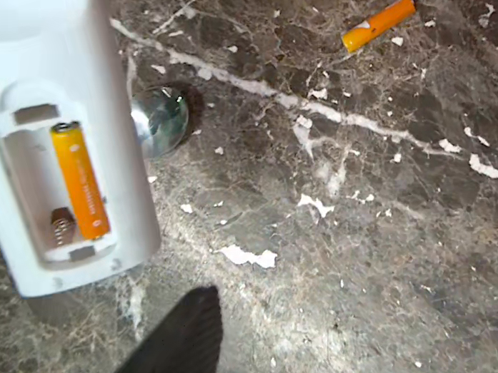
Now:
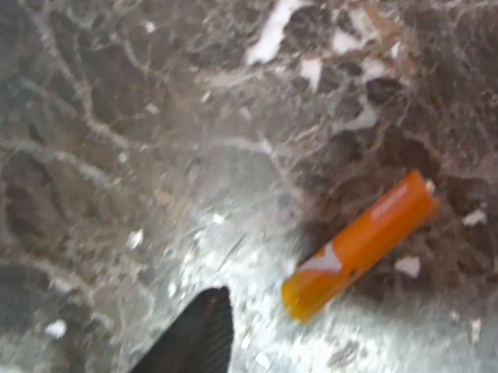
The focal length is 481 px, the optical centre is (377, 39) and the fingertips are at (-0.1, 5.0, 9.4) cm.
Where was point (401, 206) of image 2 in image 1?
[399, 8]
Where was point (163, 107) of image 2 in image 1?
out of view
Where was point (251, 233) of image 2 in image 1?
[329, 18]
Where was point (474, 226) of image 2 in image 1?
[429, 27]
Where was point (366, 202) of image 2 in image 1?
[383, 7]
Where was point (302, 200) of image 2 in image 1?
[354, 6]
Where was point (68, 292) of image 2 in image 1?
[241, 33]
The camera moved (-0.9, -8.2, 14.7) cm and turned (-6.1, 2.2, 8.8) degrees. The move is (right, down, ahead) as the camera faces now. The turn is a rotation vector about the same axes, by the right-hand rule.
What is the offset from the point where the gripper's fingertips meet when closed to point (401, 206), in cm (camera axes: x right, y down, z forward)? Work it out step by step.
Same point in image 1: (399, 8)
Lens distortion: small
Without the rotation = (399, 8) rotated by (6.1, -2.2, -8.8) degrees = (372, -45)
Shift in y = -45 - 206 = -251 px
Pixels from centre = -45 - 39 = -84 px
Depth = (focal length * move down - pixels from centre * move ahead) / shift = (481 * (-8.2) - (-84) * 14.7) / (-251) = (-3944.2 - (-1234.8)) / (-251) = -2709.4 / (-251) = 10.8 cm
Right of the camera ≈ 0.5 cm
Down from the camera ≈ 3.5 cm
Offset = (right, down, depth) - fingertips = (0.5, 3.5, 10.8) - (-0.1, 5.0, 9.4) = (0.6, -1.5, 1.4) cm
Between the fingers? no
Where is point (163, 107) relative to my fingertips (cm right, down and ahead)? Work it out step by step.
Same point in image 1: out of view, so can't triangulate
Estimated depth ≈ 12.7 cm
Right of the camera = (x - centre x) * depth / focal length = (163 - 377) * 12.7 / 481 = -5.7 cm
Down from the camera = (y - centre y) * depth / focal length = (107 - 39) * 12.7 / 481 = 1.8 cm
Offset = (right, down, depth) - fingertips = (-5.7, 1.8, 12.7) - (-0.1, 5.0, 9.4) = (-5.6, -3.2, 3.3) cm
Between the fingers? no
